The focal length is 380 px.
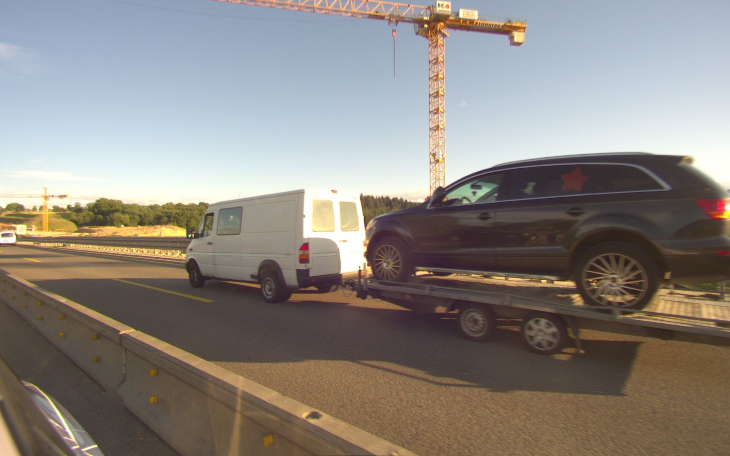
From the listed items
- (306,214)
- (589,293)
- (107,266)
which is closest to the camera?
(589,293)

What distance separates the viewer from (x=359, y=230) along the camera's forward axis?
6.45m

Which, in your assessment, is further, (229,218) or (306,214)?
(229,218)

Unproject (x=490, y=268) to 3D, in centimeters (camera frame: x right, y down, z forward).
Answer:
(168, 52, 484)

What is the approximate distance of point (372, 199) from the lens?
23.2ft

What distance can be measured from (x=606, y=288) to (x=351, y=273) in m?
3.74

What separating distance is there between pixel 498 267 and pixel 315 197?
141 inches

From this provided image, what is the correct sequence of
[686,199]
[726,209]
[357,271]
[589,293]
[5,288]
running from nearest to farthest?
[726,209] → [686,199] → [589,293] → [357,271] → [5,288]

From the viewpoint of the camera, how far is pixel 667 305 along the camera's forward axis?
13.7 ft

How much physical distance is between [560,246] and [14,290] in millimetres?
9679

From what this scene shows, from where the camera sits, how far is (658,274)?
12.3ft

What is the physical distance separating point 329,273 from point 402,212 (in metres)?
2.06

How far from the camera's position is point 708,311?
3.82 metres

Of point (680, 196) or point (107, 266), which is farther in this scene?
point (107, 266)

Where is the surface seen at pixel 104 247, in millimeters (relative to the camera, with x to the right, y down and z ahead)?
(-20952, 1662, 31192)

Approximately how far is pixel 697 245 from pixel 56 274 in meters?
18.2

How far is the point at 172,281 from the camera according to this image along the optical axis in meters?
11.6

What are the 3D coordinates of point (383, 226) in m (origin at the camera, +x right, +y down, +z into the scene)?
(0.44, -0.01, 6.94)

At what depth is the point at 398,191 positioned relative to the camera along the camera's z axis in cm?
743

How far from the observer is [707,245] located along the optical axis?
3499 millimetres

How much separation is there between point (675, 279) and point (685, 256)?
233 millimetres

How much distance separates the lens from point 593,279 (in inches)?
161

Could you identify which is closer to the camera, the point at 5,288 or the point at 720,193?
the point at 720,193
